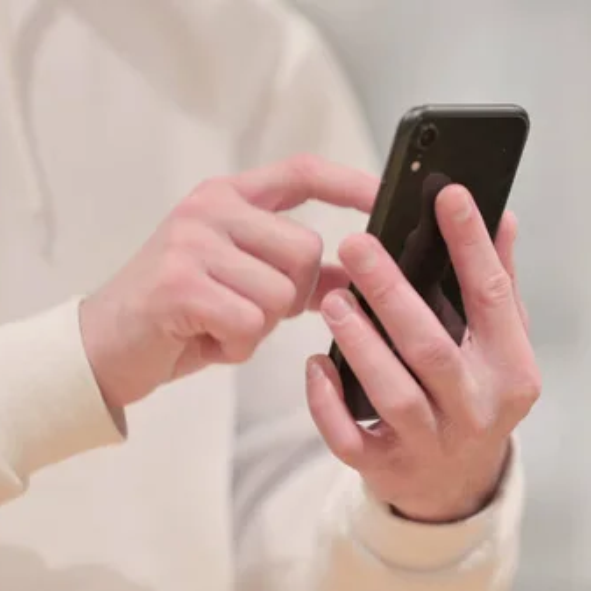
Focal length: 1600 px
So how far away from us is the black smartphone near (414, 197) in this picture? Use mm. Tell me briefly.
The depth of the black smartphone near (414, 197) is 677mm.
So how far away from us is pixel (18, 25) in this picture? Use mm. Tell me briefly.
The depth of pixel (18, 25) is 854mm.
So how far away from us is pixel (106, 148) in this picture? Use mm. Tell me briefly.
The depth of pixel (106, 148) is 879mm.
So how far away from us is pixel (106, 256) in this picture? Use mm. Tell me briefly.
The depth of pixel (106, 256) is 877mm.
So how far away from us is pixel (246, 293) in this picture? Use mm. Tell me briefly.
The depth of pixel (246, 293) is 668mm.
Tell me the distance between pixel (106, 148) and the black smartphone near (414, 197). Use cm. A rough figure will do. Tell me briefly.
The estimated distance from the black smartphone near (414, 197) to pixel (106, 148) is 27cm.
